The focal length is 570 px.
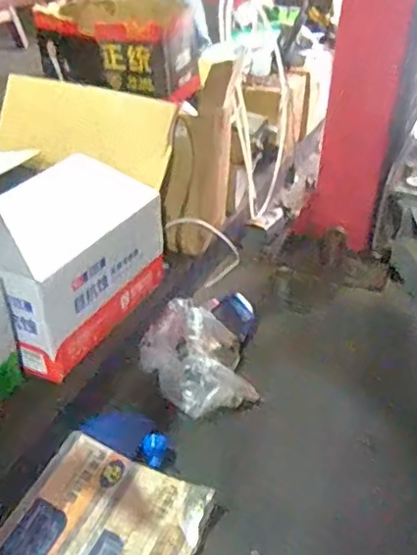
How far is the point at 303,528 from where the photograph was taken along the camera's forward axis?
98.6 cm

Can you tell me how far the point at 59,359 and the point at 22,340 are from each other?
0.091 meters

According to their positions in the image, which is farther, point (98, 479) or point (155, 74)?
point (155, 74)

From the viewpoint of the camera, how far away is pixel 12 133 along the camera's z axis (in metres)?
1.469

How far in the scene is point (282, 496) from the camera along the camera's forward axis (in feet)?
3.440

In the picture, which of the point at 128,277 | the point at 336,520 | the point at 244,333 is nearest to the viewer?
the point at 336,520

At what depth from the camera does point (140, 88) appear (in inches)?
55.31

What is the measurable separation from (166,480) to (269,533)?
0.231m

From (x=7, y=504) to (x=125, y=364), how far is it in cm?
37.2

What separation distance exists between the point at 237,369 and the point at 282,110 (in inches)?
41.02

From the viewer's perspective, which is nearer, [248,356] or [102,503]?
[102,503]

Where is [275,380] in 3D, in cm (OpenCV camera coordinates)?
(15.7, 24.1, 132.5)

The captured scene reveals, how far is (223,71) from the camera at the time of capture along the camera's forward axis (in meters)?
1.453

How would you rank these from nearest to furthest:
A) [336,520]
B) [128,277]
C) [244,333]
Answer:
[336,520] < [128,277] < [244,333]

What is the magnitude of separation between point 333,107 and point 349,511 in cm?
112.9

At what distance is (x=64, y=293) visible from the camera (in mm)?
1101

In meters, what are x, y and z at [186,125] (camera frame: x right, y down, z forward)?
(-0.052, -0.378, 1.447)

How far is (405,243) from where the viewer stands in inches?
62.81

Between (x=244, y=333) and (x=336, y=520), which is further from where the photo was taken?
(x=244, y=333)

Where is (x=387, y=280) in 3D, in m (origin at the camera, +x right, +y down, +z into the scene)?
(0.504, 0.010, 1.603)

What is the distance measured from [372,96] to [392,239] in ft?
1.307

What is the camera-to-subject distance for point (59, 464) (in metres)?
1.109

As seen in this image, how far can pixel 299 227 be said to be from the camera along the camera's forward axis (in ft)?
5.782
